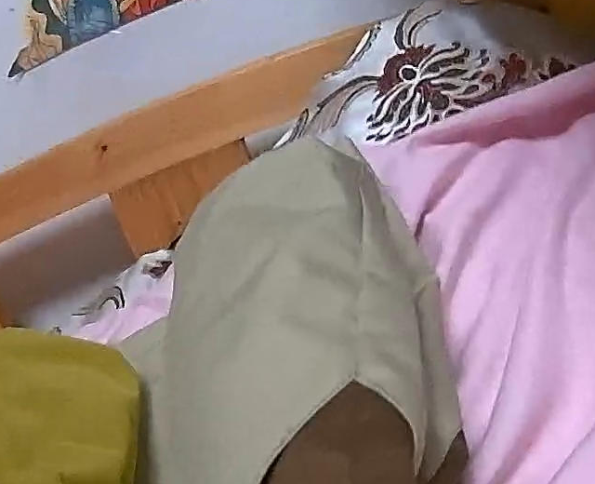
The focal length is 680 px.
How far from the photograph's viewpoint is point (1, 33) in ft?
2.015

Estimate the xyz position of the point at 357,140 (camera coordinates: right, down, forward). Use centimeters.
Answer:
(3.3, -5.7, 37.8)

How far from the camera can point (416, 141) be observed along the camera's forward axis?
0.312m

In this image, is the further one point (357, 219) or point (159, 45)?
point (159, 45)

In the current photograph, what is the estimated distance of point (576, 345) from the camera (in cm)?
20.3

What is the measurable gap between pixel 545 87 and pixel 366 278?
0.536 feet

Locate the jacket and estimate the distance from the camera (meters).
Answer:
(302, 315), 0.172 meters

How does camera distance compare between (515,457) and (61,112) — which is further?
(61,112)

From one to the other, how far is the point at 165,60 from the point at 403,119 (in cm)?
33.0

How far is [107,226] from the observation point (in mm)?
598

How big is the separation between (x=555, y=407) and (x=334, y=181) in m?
0.103

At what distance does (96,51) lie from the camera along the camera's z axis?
0.618 metres

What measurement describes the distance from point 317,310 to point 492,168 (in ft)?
0.478

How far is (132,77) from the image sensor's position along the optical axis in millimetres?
622

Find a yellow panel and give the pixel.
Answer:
[42, 417]

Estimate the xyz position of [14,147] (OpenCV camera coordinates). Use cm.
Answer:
(-27.5, -10.3, 63.4)

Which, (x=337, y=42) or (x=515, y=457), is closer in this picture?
(x=515, y=457)

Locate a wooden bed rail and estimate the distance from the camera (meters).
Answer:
(5, 203), 0.572 meters

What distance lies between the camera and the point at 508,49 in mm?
359

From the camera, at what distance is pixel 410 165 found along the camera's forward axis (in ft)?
0.994
